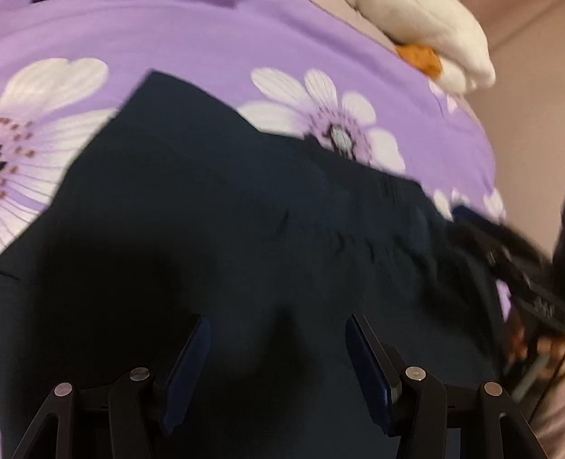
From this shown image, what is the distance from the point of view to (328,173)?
228 millimetres

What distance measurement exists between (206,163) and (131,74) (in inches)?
4.77

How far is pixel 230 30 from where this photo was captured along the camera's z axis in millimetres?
281

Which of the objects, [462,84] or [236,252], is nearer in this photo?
[236,252]

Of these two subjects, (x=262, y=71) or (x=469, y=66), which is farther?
(x=469, y=66)

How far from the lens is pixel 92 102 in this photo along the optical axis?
15.9cm

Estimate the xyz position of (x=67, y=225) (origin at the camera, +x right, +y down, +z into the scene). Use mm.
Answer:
(-108, -4, 111)

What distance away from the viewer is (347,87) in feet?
1.201

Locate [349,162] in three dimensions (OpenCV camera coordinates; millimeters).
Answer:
(63, -64, 257)

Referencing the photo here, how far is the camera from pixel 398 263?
222 millimetres

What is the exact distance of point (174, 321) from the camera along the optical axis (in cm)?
12.4

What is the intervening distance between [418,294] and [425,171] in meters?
0.256

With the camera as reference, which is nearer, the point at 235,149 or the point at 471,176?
the point at 235,149

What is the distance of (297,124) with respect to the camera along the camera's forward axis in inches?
10.37

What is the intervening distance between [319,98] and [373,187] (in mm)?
135

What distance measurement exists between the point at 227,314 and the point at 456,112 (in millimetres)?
680

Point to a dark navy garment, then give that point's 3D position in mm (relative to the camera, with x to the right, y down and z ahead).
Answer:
(201, 227), at (-45, -2, 151)

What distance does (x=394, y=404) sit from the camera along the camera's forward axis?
6.3 centimetres
